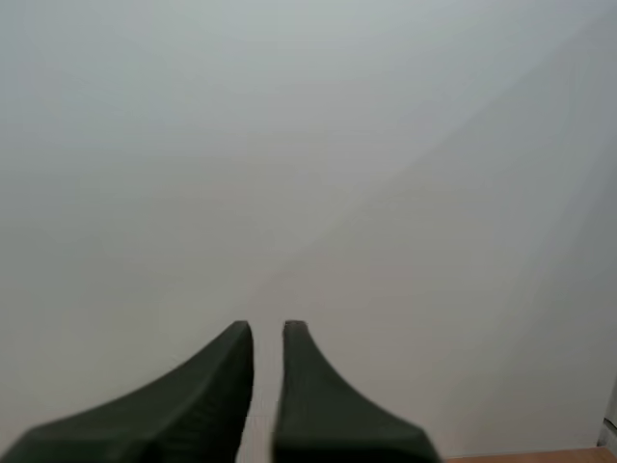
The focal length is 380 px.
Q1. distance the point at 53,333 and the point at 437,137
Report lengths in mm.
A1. 473

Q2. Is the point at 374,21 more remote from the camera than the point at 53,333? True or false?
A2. False

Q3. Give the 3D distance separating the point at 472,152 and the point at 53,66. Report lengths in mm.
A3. 401

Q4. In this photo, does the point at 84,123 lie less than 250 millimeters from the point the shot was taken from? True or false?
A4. False

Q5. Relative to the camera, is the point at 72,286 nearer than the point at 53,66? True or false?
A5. False

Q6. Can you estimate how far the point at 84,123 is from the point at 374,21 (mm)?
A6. 283

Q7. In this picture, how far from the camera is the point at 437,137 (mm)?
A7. 368

